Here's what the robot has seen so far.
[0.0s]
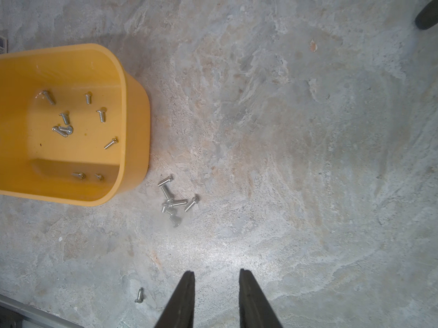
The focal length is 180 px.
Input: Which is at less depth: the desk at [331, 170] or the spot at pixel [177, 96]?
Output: the desk at [331, 170]
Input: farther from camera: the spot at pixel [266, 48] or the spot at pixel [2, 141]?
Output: the spot at pixel [2, 141]
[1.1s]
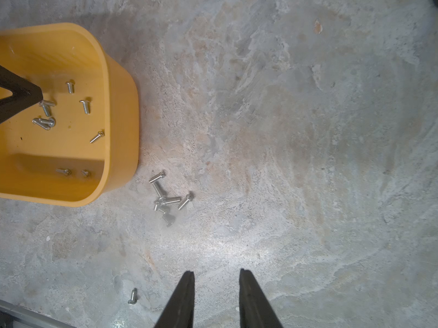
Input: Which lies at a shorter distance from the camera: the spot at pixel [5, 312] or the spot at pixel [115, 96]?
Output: the spot at pixel [115, 96]
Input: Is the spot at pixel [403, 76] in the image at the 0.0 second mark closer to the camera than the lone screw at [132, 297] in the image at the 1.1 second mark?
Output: yes
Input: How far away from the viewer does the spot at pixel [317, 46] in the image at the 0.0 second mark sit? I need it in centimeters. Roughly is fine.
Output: 21 centimeters
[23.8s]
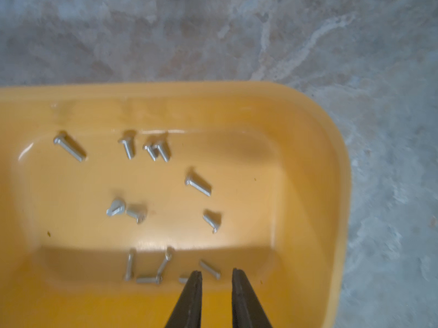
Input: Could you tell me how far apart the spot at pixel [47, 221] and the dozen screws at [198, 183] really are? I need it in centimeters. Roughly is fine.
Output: 14 centimeters
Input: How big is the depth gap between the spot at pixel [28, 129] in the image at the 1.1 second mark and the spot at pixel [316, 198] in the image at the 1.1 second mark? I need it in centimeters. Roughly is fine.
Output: 8 centimeters
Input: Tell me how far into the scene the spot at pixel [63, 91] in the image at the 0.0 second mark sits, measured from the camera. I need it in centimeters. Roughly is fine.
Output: 29 centimeters
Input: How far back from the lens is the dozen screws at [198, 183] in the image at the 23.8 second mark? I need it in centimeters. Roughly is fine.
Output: 16 centimeters
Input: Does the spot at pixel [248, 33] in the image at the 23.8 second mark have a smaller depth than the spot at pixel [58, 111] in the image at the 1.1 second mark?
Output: yes
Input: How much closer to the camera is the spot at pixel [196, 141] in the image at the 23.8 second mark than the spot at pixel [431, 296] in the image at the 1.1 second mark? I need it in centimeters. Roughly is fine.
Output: 3 centimeters
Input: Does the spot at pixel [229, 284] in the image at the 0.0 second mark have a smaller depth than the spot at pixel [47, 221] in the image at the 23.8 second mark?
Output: no
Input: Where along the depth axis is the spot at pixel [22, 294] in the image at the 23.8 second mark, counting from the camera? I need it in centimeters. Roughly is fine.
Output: 15 centimeters
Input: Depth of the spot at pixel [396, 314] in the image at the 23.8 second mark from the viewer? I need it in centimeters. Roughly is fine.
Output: 18 centimeters
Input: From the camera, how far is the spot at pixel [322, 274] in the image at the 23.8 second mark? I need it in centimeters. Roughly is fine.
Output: 11 centimeters
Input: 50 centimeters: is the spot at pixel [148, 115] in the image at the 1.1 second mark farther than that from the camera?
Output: no
